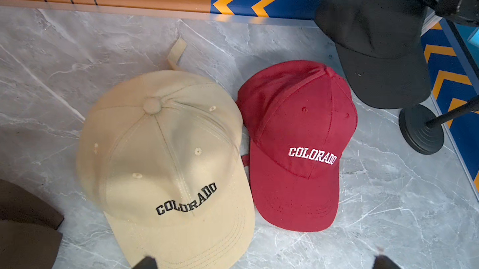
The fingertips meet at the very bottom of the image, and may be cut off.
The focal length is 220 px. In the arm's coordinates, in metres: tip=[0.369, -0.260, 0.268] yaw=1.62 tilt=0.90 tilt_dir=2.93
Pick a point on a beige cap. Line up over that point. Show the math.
Beige cap: at (161, 171)
Spot straight below the gripper: (213, 250)
Error right in the image ≈ -0.065 m
Error up in the image ≈ 0.069 m
Image right, in the arm's axes = (cos(yaw), sin(yaw)) = (cos(1.62), sin(1.62)) = (-0.049, 0.999)
Image up, in the arm's axes = (-sin(yaw), cos(yaw)) = (-0.999, -0.049)
Move = error right × image right + error up × image up = -0.065 × (-0.049, 0.999) + 0.069 × (-0.999, -0.049) = (-0.066, -0.068) m
Goal = tip + move = (0.369, -0.260) + (-0.066, -0.068) = (0.303, -0.328) m
Length of the move = √((-0.066)² + (-0.068)²) = 0.095 m
Lined up before the move (within 0.02 m)? 0.095 ≥ 0.02, so no
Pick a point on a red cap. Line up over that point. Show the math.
Red cap: at (294, 102)
Spot straight below the gripper: (213, 250)
Error right in the image ≈ 0.088 m
Error up in the image ≈ 0.177 m
Image right, in the arm's axes = (cos(yaw), sin(yaw)) = (cos(1.62), sin(1.62)) = (-0.049, 0.999)
Image up, in the arm's axes = (-sin(yaw), cos(yaw)) = (-0.999, -0.049)
Move = error right × image right + error up × image up = 0.088 × (-0.049, 0.999) + 0.177 × (-0.999, -0.049) = (-0.181, 0.079) m
Goal = tip + move = (0.369, -0.260) + (-0.181, 0.079) = (0.188, -0.181) m
Length of the move = √((-0.181)² + 0.079²) = 0.197 m
Lined up before the move (within 0.02 m)? 0.197 ≥ 0.02, so no
